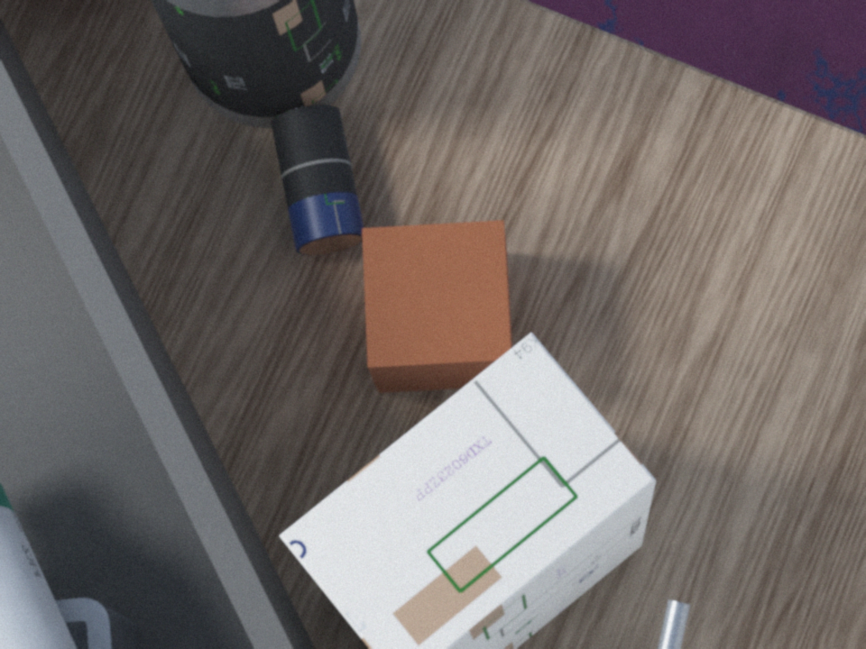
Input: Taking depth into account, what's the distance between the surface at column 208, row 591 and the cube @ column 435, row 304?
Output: 5.3 inches
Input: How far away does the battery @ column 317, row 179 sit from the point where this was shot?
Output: 36.5 inches
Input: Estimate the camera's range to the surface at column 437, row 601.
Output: 29.8 inches
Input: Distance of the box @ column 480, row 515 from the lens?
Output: 29.9 inches
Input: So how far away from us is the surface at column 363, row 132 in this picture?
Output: 37.7 inches
